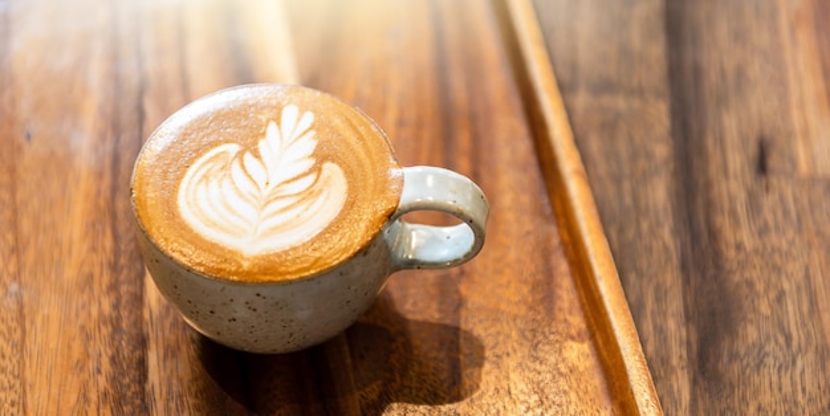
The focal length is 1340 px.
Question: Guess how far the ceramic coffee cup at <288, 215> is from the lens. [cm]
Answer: I'd estimate 46.5 cm.

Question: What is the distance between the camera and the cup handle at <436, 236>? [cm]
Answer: Depth: 49.6 cm.

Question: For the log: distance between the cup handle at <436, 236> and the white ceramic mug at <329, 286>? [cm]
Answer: Best guess: 5.6 cm.

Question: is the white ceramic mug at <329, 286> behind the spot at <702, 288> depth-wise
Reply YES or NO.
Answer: NO

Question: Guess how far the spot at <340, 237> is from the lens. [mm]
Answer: It's about 457 mm away.

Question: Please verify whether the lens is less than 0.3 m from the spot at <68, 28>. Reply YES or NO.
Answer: NO

